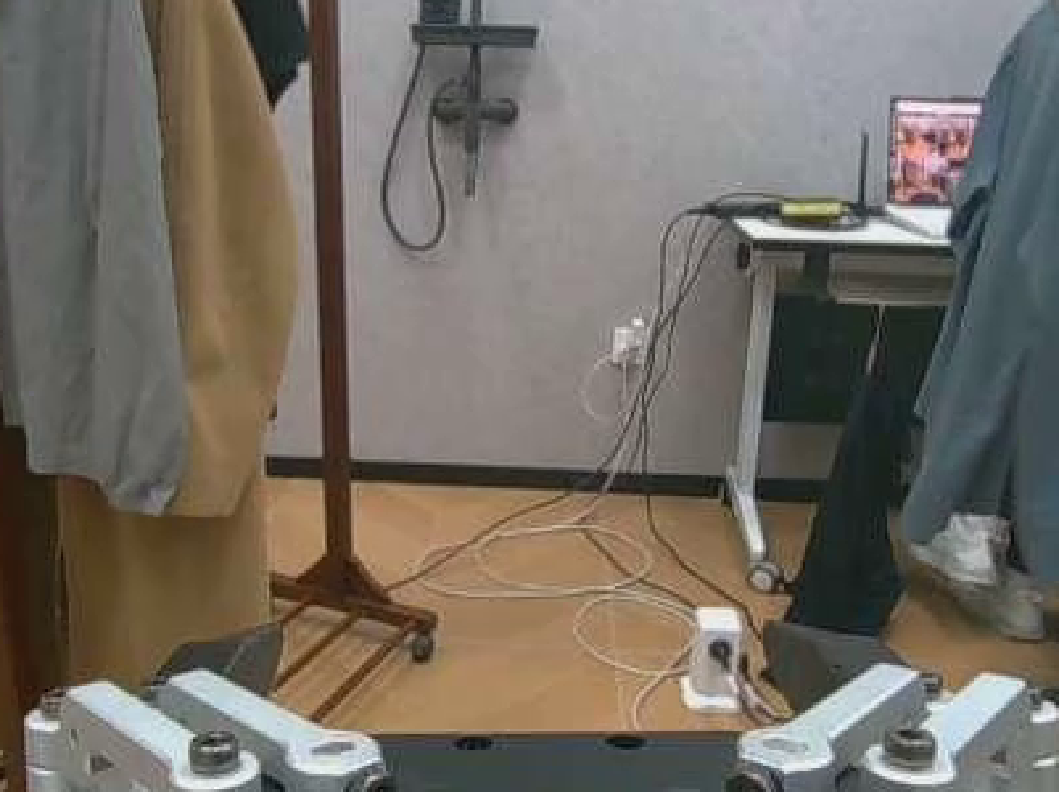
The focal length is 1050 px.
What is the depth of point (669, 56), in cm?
234.9
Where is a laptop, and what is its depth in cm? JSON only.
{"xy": [936, 151], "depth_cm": 217.3}
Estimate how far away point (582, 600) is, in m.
2.117
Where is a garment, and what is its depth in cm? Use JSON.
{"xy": [1028, 294], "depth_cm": 123.1}
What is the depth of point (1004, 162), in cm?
134.1
